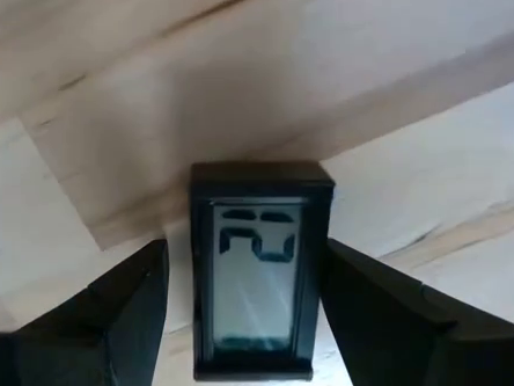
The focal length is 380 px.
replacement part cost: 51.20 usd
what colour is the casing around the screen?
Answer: the casing is black.
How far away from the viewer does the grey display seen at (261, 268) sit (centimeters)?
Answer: approximately 10.0 cm
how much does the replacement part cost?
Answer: the replacement part costs 51.20 usd.
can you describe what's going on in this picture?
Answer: a small dark device with a digital screen sits between two black gripper fingers. behind it is a light wooden surface, and the picture is a bit blurry.
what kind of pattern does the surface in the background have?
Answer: wood grain with darker streaks
